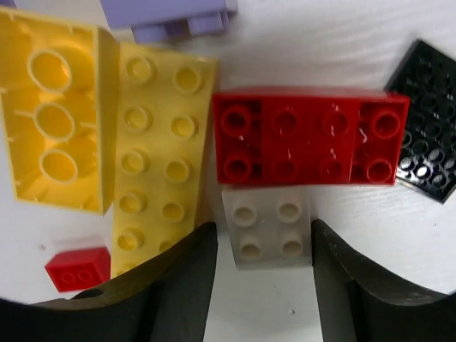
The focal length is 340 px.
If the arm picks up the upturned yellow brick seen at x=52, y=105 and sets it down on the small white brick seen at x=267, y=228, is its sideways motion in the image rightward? yes
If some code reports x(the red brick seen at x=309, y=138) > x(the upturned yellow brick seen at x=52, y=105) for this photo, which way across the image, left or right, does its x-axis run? right
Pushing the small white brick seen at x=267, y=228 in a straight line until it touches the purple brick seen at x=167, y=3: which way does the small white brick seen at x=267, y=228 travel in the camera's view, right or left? left
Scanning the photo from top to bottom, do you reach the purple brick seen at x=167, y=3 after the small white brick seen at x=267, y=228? no
